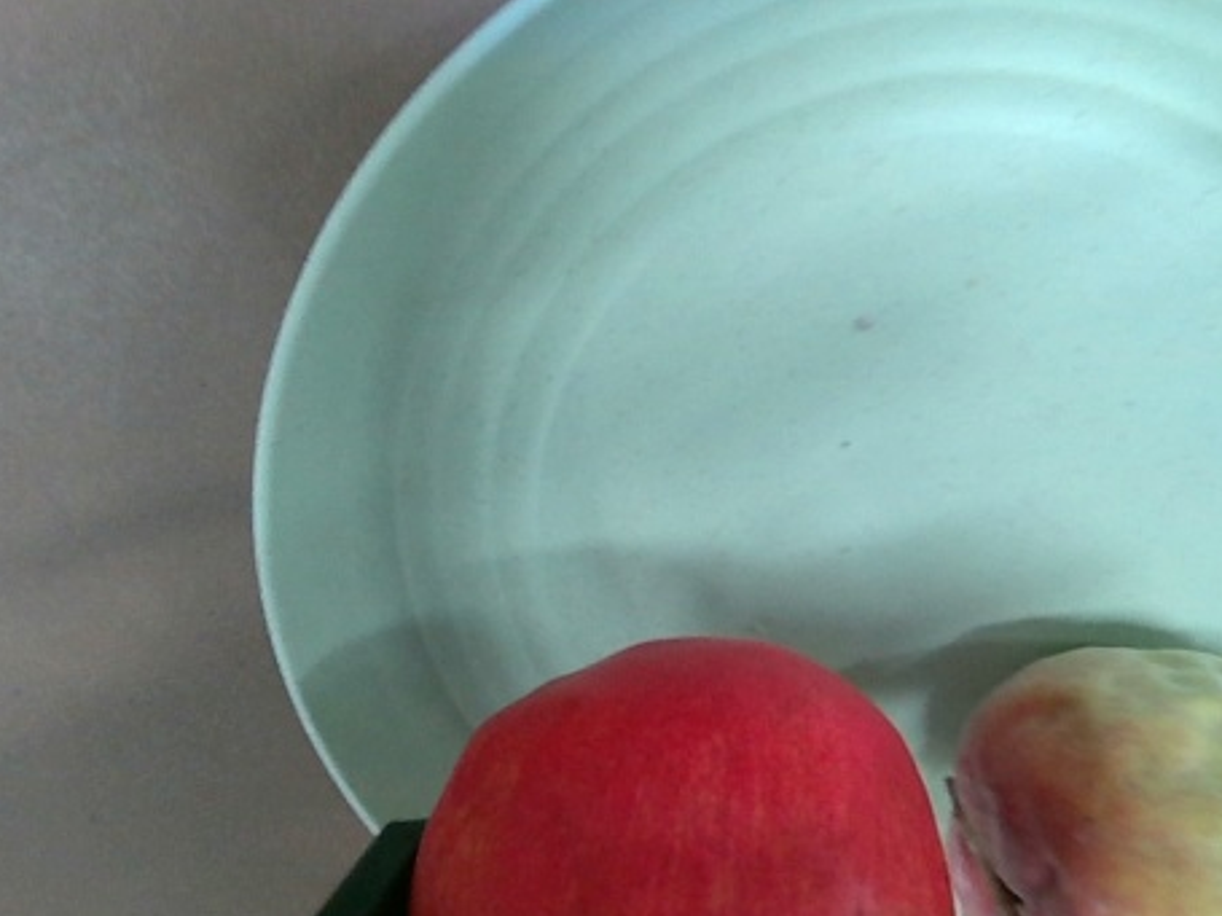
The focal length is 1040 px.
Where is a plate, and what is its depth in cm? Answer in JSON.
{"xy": [973, 253], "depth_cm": 16.4}
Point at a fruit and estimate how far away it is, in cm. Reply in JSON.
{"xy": [680, 866], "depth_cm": 11.9}
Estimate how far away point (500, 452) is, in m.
0.177
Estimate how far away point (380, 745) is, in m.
0.184
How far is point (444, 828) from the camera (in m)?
0.133
